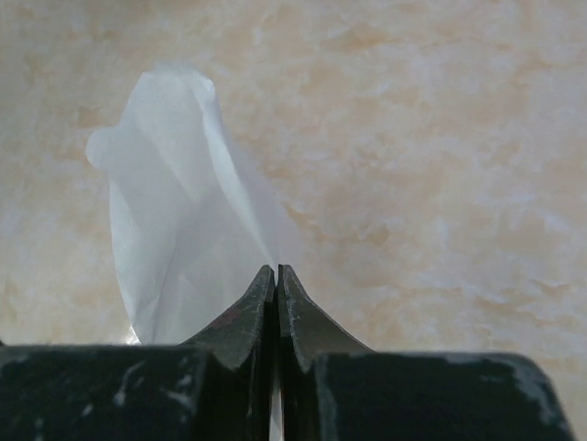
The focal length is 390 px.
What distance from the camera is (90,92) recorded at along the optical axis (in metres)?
0.44

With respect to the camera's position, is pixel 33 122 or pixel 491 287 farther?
pixel 33 122

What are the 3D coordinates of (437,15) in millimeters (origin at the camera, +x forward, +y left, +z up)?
(386, -145, 207)

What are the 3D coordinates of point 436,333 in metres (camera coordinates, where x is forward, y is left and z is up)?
(0.312, -0.116, -0.092)

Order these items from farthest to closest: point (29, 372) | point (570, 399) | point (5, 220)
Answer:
point (5, 220)
point (570, 399)
point (29, 372)

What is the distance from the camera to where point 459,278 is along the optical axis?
1.048ft

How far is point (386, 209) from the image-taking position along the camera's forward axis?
1.132ft

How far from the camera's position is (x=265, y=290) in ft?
0.37

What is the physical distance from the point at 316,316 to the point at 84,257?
1.202 ft

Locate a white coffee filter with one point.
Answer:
(174, 218)

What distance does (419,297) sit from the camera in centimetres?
32.1

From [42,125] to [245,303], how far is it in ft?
1.51

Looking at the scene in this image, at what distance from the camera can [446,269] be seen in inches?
12.71

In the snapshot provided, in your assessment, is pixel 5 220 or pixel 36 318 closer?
pixel 36 318

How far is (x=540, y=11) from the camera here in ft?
1.21

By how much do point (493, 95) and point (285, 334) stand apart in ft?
1.17

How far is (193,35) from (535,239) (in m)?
0.41

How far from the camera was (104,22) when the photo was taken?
0.47 m
